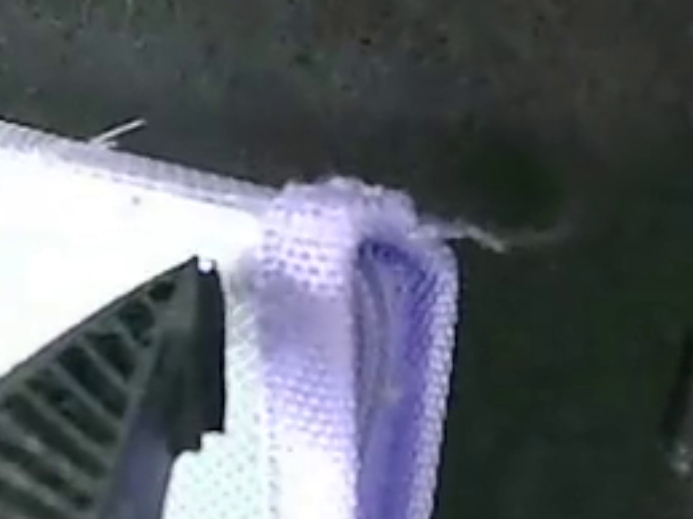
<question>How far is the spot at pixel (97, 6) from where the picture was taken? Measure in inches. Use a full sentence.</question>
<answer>The spot at pixel (97, 6) sits 7.2 inches from the camera.</answer>
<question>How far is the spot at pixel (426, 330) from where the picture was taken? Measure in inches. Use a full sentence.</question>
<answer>The spot at pixel (426, 330) sits 5.9 inches from the camera.</answer>
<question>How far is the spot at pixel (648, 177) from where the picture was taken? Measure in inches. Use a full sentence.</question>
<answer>The spot at pixel (648, 177) sits 5.8 inches from the camera.</answer>
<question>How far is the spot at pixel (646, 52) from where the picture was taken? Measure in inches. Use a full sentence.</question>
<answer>The spot at pixel (646, 52) sits 5.8 inches from the camera.</answer>
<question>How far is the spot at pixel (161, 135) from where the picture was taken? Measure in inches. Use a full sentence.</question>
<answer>The spot at pixel (161, 135) sits 7.1 inches from the camera.</answer>
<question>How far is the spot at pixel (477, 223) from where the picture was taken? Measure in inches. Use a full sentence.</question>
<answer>The spot at pixel (477, 223) sits 6.2 inches from the camera.</answer>
